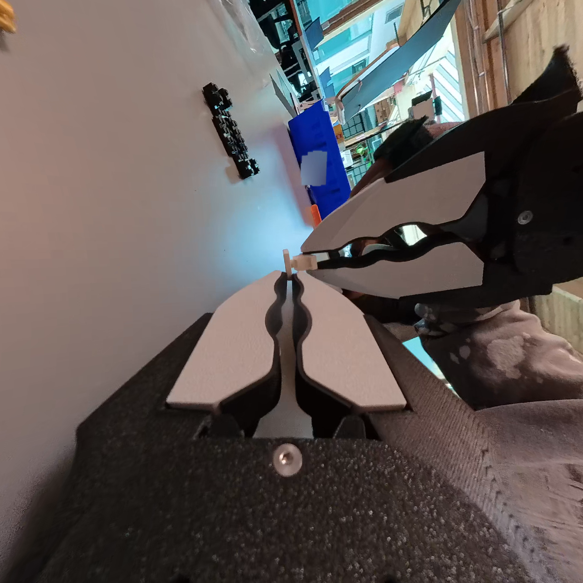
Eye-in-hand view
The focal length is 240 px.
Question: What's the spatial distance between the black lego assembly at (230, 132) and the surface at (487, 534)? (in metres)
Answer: 0.300 m

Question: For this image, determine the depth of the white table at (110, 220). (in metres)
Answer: 0.107 m

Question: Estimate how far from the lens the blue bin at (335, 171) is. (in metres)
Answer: 0.638 m

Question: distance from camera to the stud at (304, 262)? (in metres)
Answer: 0.141 m

